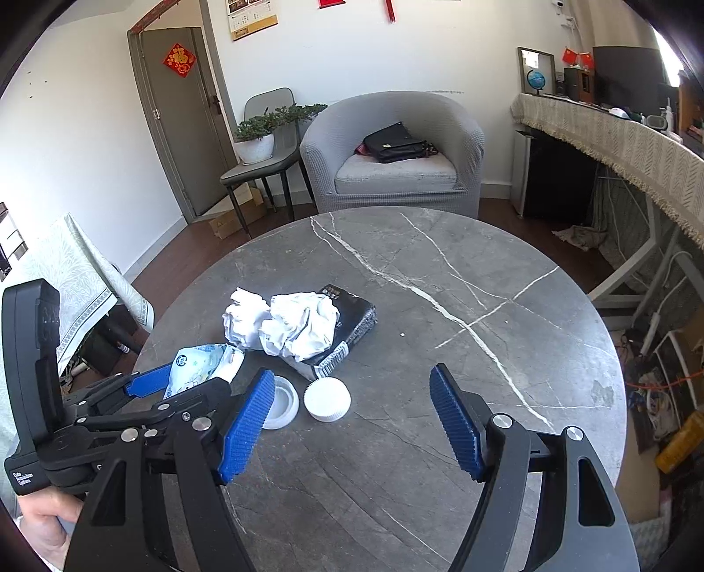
**Question:** nearer the camera? the black packet or the white cap
**Answer:** white cap

**Question:** the white cap how wide
Report lengths in inches. Digits only.
**Answer:** 1.2

**Question:** From the camera, how far is the white lid (inches)? Digits only.
**Answer:** 7.0

